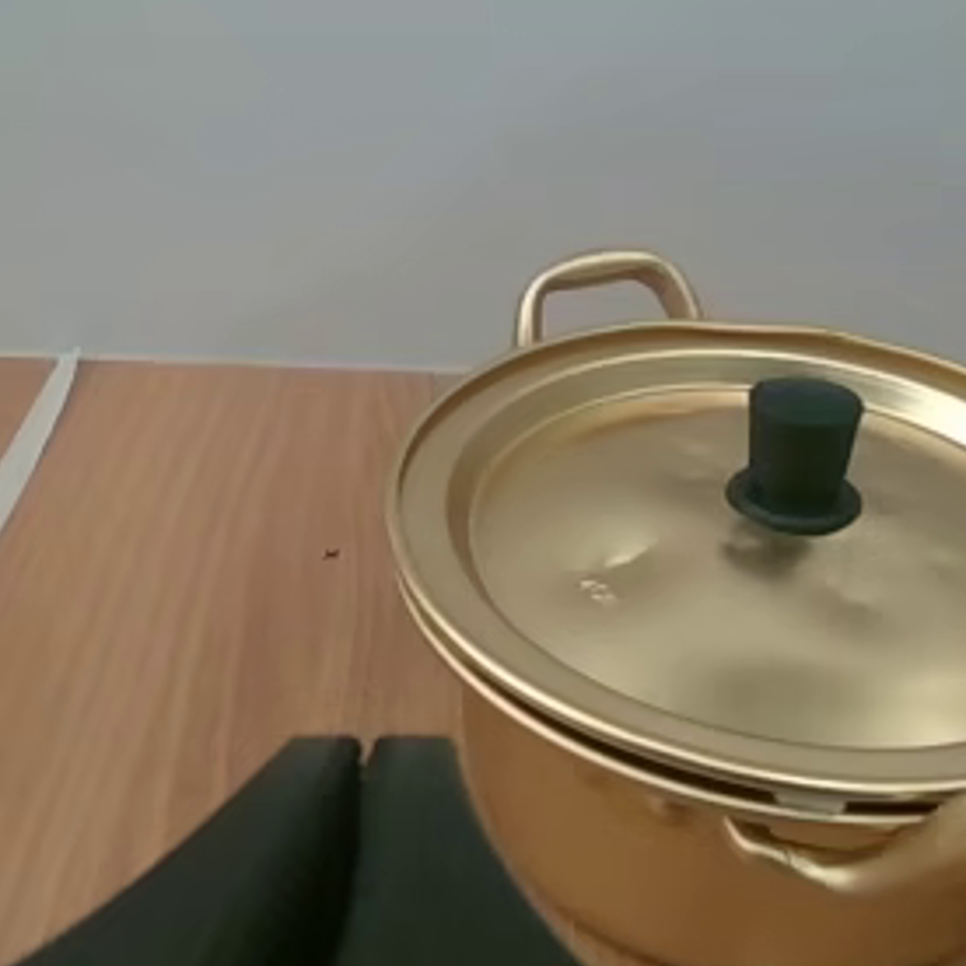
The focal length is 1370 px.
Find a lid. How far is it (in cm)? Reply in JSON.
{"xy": [649, 526], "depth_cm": 28.3}
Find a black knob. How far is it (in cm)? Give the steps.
Pixel: (806, 421)
Edges: (793, 533), (798, 379)
Size in pixels = √((798 − 793)² + (533 − 379)²) = 154 px
Physical size ≈ 3.1 cm
Depth = focal length × physical size / size in pixels = 1370 × 3.1 / 154 = 27.6 cm
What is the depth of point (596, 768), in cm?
23.4
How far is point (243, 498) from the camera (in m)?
0.423
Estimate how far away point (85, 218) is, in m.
0.472
